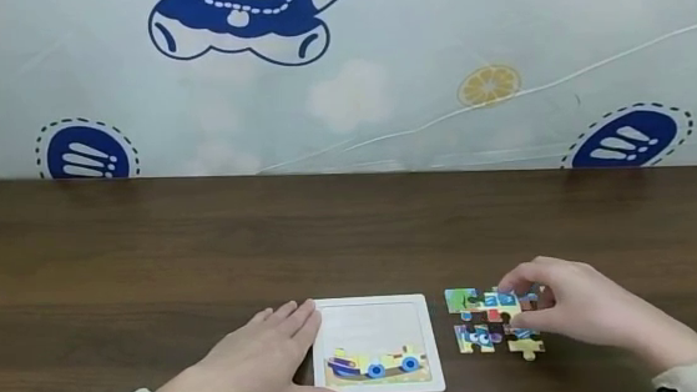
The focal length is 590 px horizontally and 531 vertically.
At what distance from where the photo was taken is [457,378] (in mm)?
502

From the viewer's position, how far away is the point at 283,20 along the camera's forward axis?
1.854 feet

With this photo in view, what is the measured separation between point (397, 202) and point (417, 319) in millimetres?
199

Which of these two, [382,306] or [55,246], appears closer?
[382,306]

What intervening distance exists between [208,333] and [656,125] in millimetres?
560

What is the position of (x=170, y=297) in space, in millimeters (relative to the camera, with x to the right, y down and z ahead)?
(-175, 110, 562)

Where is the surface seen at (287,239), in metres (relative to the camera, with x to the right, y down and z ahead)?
(-0.067, 0.052, 0.634)

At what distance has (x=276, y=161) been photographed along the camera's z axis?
71.5 cm

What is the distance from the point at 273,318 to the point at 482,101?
0.340 metres

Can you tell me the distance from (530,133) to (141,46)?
439 mm

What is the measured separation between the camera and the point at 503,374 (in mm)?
510

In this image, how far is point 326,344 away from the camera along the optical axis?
1.704 ft

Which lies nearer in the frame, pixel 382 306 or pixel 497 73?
pixel 382 306

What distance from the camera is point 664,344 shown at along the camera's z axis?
1.334ft

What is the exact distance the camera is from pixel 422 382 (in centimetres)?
49.3

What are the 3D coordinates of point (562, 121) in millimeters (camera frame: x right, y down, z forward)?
(239, -93, 677)

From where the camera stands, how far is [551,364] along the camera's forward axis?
0.521m

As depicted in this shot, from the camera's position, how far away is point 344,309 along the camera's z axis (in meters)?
0.549

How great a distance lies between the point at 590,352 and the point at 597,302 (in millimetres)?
118

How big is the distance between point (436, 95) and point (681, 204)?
1.076 ft
